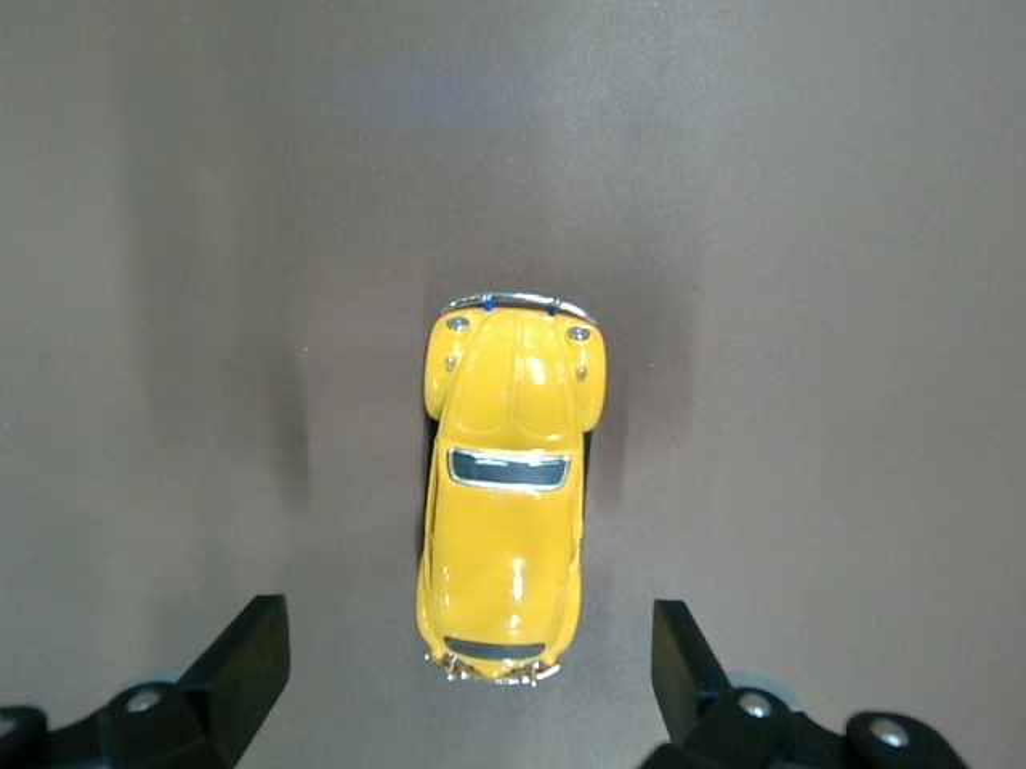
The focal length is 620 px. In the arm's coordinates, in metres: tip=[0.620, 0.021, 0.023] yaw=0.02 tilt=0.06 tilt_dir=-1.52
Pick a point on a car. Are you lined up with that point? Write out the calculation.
Car: at (505, 505)
Where the gripper would land: (476, 612)
Gap right in the picture ~ 0.009 m
Gap up in the picture ~ 0.033 m
Picture right, in the arm's axes = (cos(yaw), sin(yaw)) = (cos(0.02), sin(0.02)) = (1.000, 0.020)
Picture up, in the arm's axes = (-sin(yaw), cos(yaw)) = (-0.020, 1.000)
Move = gap right * picture right + gap up * picture up = 0.009 * (1.000, 0.020) + 0.033 * (-0.020, 1.000) = (0.008, 0.033) m
Target = tip + move = (0.620, 0.021) + (0.008, 0.033) = (0.628, 0.054) m
Distance to move = sqrt(0.008**2 + 0.033**2) = 0.034 m
Lined up (within 0.02 m)? 0.034 >= 0.02, so no
